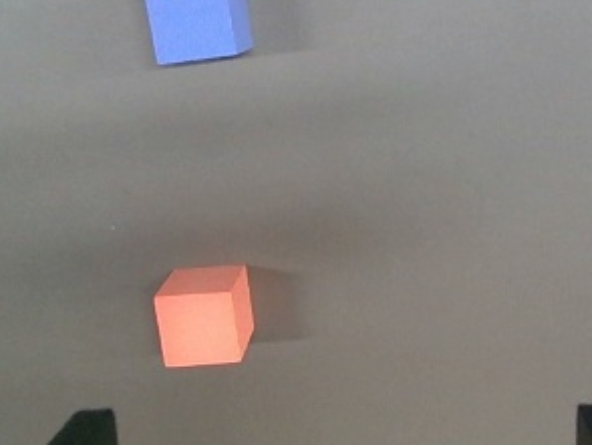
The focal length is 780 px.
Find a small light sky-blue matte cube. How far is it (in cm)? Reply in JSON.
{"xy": [200, 21], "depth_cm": 56.3}
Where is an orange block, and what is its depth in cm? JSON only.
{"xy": [204, 303], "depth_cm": 61.3}
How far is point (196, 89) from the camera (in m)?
0.636
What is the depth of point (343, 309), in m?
0.672
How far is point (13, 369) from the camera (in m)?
0.692
